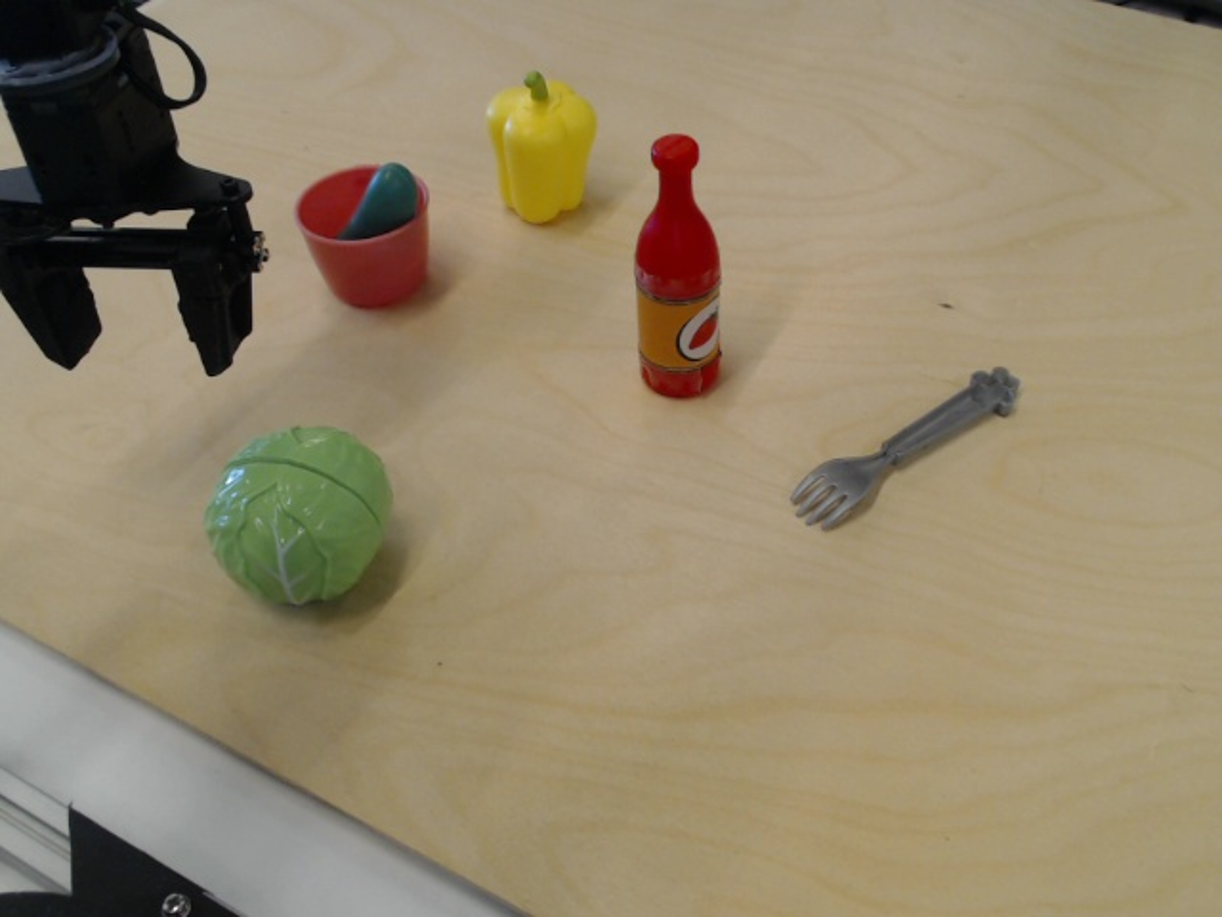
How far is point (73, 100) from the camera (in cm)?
34.0
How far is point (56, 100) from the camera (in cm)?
34.0
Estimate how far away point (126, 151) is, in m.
0.36
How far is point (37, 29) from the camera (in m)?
0.33
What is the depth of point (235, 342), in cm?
41.2
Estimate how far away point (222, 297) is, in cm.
38.0
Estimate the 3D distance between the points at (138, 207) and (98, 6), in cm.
5.9
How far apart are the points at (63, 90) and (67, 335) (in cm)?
9.9
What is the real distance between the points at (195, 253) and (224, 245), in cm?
1.1
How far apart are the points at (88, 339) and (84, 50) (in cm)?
11.8
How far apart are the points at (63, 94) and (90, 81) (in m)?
0.01
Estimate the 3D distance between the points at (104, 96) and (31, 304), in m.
0.08
